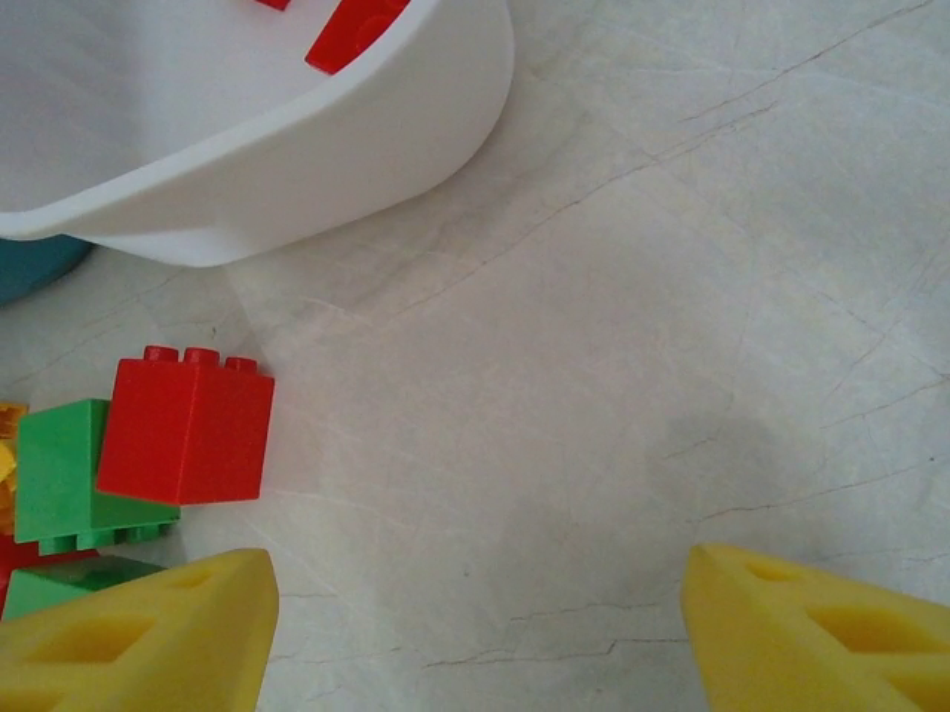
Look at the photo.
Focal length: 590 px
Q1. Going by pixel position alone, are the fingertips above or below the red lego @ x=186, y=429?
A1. below

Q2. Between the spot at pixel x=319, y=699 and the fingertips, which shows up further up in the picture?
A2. the fingertips

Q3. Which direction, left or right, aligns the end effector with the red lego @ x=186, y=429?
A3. left

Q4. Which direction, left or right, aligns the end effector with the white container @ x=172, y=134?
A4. left

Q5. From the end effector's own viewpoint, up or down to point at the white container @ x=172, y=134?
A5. up

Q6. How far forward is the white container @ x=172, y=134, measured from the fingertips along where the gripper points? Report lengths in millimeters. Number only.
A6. 159

